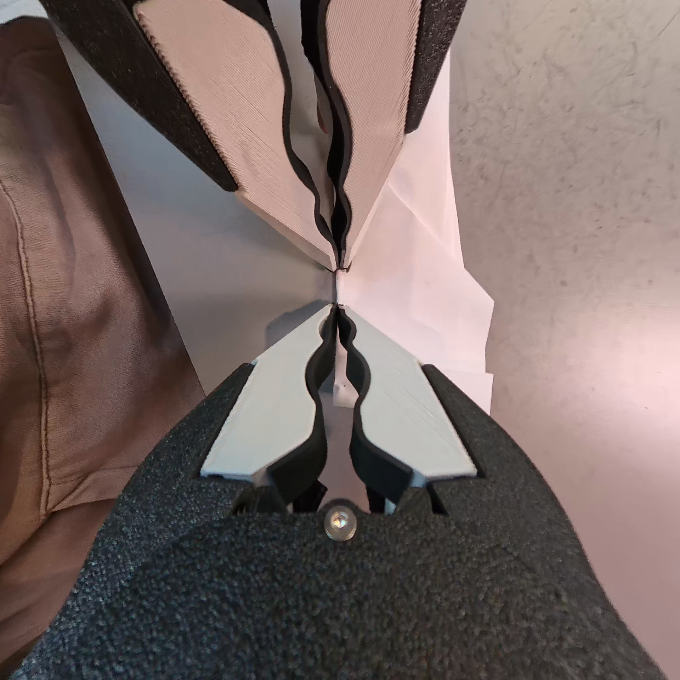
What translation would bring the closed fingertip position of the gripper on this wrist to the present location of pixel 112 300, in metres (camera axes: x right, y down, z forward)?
(-0.135, -0.009, 0.016)

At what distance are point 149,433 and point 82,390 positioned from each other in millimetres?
47

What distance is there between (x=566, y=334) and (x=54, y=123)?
0.311 metres

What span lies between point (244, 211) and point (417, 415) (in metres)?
0.132

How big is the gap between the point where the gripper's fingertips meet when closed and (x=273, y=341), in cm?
3.9

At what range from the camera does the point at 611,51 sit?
5.38 inches

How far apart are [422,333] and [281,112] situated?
0.374 ft

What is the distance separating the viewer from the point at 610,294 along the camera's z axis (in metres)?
0.150

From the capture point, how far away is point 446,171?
144mm

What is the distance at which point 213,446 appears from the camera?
2.74 inches

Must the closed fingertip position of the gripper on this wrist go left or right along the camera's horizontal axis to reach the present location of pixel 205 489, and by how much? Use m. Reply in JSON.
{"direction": "left", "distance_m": 0.029}

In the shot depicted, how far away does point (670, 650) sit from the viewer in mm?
172

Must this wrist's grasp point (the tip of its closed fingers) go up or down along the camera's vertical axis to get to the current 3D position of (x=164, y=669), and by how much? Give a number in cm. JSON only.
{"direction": "down", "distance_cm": 5.7}

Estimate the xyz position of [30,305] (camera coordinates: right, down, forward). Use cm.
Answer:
(-16.1, -1.8, 14.9)

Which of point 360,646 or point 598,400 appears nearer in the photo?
point 360,646

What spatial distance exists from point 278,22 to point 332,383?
179 mm

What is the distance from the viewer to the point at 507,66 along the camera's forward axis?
0.138 metres

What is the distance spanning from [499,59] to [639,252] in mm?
119

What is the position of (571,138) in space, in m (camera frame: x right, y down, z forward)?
(0.115, -0.100, 0.141)

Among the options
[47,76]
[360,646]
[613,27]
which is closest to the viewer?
[360,646]

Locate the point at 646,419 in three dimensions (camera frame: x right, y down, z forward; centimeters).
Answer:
(16.9, 4.4, 15.7)

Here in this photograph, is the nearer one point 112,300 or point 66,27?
point 66,27

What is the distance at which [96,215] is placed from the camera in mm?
169

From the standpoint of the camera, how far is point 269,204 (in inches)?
3.80

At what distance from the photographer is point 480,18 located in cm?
13.6

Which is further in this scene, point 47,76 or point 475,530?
point 47,76

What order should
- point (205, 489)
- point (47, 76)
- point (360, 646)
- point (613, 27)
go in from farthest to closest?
point (47, 76), point (613, 27), point (205, 489), point (360, 646)
